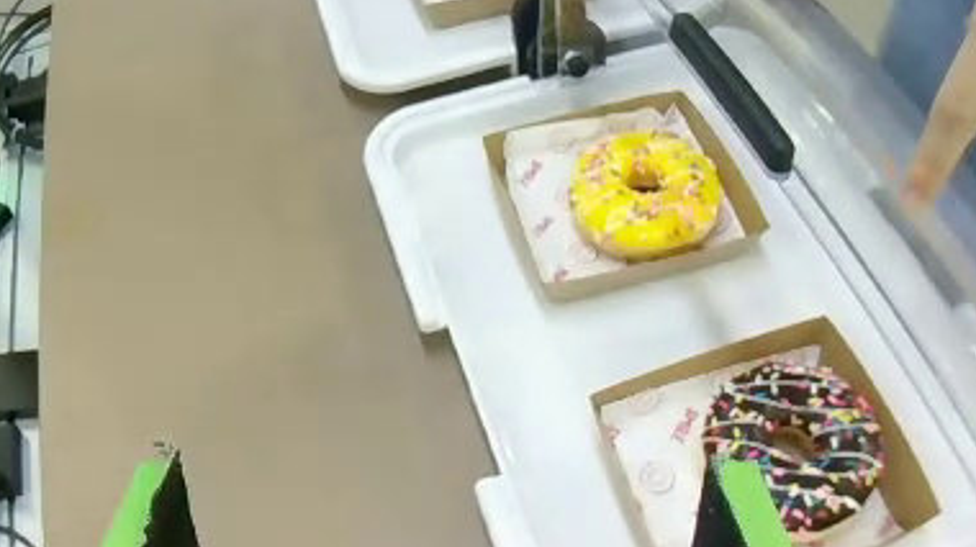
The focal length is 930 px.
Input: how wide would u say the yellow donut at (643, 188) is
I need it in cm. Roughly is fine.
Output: Somewhere near 9 cm.
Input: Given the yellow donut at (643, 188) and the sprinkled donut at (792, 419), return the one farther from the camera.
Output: The yellow donut, it's more distant.
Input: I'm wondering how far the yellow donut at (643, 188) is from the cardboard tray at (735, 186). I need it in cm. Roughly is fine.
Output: I get 6 cm.
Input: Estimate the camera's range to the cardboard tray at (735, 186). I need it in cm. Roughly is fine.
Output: 55 cm or so.
